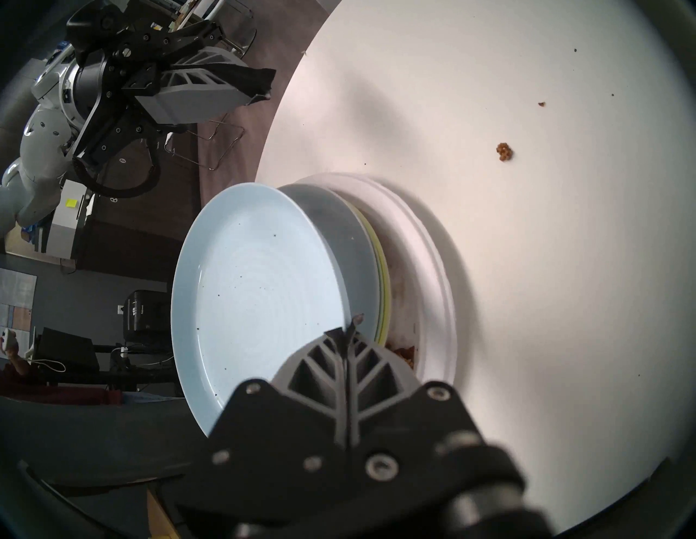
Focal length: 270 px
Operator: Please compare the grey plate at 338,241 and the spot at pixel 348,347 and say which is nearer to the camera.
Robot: the spot at pixel 348,347
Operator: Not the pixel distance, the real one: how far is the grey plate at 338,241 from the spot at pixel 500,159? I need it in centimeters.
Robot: roughly 11 cm
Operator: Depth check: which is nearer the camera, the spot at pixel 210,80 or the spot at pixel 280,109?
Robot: the spot at pixel 210,80
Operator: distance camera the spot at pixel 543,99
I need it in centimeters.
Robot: roughly 14 cm
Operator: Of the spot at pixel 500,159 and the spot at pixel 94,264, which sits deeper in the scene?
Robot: the spot at pixel 94,264
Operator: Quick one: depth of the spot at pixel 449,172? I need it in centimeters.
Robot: roughly 17 cm
